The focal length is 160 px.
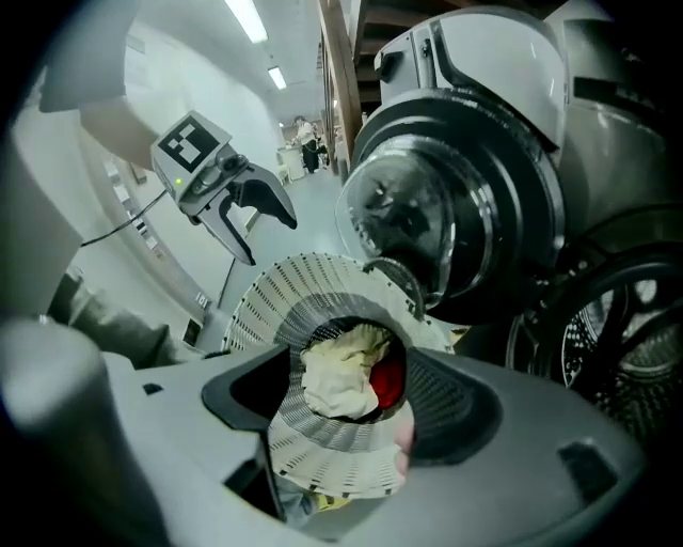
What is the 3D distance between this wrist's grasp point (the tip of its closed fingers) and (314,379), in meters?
0.373

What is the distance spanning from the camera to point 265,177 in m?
0.210

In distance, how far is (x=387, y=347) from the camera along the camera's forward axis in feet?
1.665

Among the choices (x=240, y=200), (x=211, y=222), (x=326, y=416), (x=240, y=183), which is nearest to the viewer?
(x=211, y=222)

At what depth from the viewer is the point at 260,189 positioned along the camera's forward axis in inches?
8.68

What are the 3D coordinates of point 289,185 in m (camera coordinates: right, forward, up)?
(-1.181, 3.067, 1.821)

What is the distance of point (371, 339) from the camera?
51.5 cm

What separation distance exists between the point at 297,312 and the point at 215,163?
419mm

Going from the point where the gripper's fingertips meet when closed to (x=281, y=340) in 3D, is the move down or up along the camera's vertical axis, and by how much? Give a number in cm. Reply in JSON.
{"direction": "down", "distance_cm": 14.3}

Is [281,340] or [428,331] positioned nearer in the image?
[428,331]

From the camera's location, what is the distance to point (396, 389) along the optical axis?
0.403 meters

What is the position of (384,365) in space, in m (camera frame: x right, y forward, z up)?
(0.126, 0.466, -0.305)

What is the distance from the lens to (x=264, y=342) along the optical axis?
36.6 cm

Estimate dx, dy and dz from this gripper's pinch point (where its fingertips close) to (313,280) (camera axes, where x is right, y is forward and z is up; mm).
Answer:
(-83, 334, 27)

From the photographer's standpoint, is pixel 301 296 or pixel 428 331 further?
pixel 301 296

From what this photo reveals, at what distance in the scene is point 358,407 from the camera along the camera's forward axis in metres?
0.336

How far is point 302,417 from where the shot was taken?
0.307 m

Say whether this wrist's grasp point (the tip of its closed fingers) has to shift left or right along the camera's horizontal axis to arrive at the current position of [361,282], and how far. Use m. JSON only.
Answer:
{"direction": "right", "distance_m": 0.042}

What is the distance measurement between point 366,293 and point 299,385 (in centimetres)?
31.8

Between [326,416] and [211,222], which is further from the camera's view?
[326,416]

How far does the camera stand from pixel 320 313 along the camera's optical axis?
53.0cm

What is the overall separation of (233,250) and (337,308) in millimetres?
389

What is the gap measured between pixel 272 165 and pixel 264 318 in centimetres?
402.2

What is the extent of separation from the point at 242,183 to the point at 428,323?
0.337m

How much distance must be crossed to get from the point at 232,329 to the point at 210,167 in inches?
12.00

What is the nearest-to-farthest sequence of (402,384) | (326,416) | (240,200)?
(240,200) < (326,416) < (402,384)

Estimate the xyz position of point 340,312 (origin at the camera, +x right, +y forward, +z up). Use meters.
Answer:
(-0.015, 0.539, -0.141)
